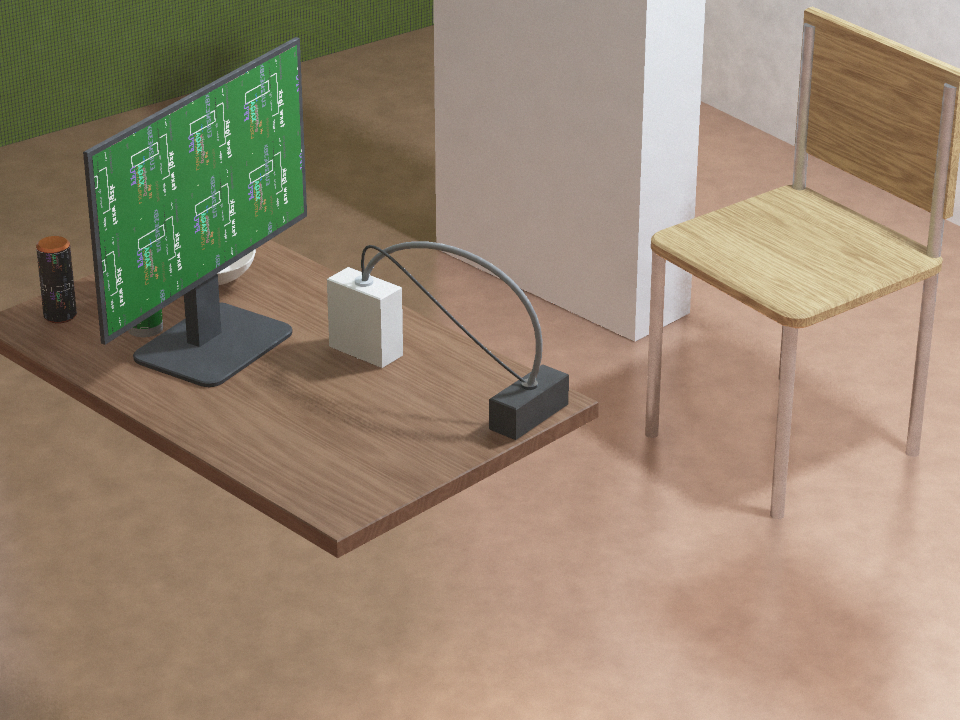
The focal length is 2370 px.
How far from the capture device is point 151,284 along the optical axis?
3535 mm

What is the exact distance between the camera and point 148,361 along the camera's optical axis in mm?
3664

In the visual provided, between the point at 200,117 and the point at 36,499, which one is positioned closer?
the point at 200,117

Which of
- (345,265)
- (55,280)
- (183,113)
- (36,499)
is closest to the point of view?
(183,113)

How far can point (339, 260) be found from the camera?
5.623 meters

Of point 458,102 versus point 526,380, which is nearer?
point 526,380

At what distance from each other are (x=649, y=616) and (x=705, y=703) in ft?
0.888

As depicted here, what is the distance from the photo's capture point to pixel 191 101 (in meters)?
3.497

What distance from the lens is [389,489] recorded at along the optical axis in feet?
11.049

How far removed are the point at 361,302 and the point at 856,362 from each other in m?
1.868

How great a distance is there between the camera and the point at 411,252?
18.565 ft

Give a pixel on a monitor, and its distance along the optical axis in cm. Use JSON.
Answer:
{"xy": [198, 214], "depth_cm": 358.8}

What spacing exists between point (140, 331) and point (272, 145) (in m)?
0.362

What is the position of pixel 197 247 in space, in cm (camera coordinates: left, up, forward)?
(43.0, 17.1, 360.9)

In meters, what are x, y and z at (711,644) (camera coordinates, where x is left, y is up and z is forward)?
(-0.422, -0.518, 4.313)

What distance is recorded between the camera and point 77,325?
12.415 feet

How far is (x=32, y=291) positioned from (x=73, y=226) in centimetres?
33.7

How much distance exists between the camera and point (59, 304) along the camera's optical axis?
3.769 m
